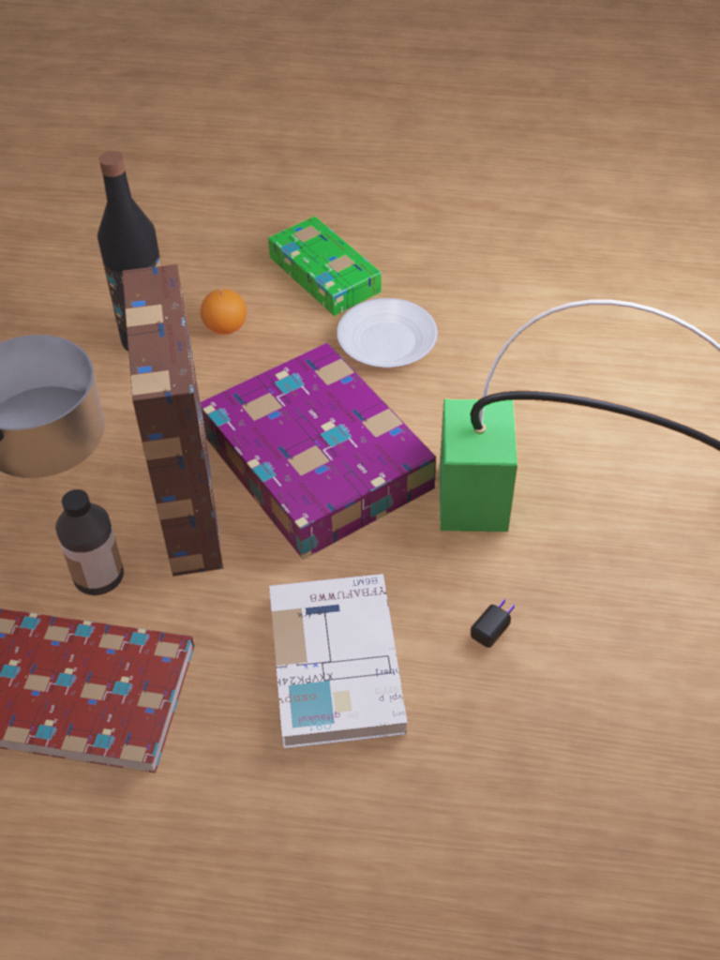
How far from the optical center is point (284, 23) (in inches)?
88.07

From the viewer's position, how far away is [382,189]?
190.0 cm

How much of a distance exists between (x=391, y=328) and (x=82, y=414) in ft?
1.52

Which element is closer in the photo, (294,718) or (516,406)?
(294,718)

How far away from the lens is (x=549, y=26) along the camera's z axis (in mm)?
2220

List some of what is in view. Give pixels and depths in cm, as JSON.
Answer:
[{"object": "book", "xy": [336, 662], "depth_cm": 130.2}]

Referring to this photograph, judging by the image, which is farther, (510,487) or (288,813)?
(510,487)

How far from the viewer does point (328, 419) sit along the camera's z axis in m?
1.49

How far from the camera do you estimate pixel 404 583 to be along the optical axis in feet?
4.60

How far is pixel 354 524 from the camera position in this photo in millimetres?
1441

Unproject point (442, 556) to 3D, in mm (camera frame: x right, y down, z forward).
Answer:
(101, 93, 1428)

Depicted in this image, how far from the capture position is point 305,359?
1.56m

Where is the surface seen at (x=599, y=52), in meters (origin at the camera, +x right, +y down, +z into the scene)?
(0.440, -0.786, 2.160)

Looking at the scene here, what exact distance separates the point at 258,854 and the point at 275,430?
20.71 inches

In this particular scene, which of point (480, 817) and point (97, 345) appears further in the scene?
point (97, 345)

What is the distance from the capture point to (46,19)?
7.408 ft

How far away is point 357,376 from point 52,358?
0.41 m

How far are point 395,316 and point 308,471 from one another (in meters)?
0.36
